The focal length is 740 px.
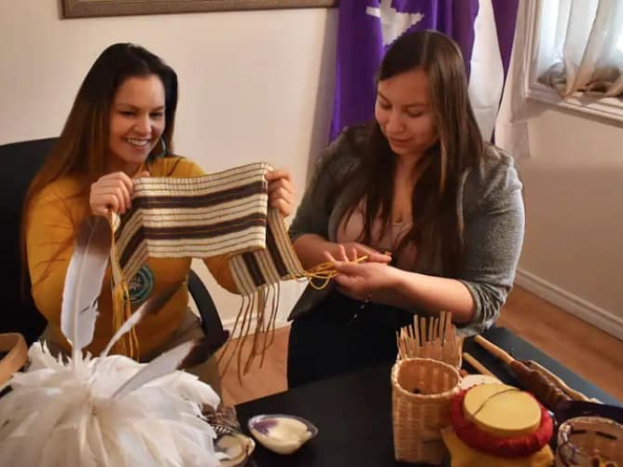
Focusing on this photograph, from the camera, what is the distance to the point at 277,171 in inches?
49.6

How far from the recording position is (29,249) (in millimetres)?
1422

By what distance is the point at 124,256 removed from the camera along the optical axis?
1.23 m

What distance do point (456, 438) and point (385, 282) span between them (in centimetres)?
43

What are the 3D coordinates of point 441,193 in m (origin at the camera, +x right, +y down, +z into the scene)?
(0.27, -0.08, 1.56)

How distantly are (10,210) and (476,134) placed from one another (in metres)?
1.01

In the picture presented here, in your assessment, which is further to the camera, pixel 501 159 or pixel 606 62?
pixel 606 62

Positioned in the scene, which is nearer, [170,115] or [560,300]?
[170,115]

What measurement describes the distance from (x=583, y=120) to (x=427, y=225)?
1508mm

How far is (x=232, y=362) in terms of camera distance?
2.46 meters

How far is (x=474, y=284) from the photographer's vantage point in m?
1.51

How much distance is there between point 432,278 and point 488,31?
1.49 meters

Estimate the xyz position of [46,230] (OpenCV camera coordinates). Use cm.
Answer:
(-51, -1, 142)

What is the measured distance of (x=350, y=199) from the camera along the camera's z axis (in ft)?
5.43

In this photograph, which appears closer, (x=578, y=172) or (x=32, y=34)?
(x=32, y=34)

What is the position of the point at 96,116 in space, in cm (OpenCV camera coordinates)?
(-43, -23, 148)

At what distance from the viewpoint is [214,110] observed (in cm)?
236

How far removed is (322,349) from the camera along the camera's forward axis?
1.64 m

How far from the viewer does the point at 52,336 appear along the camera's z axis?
1.52 m

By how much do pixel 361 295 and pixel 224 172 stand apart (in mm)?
435

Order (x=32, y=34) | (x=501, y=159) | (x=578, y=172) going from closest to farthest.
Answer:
(x=501, y=159)
(x=32, y=34)
(x=578, y=172)

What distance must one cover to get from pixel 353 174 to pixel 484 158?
29cm

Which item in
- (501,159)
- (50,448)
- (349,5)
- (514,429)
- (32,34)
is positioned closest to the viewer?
(50,448)
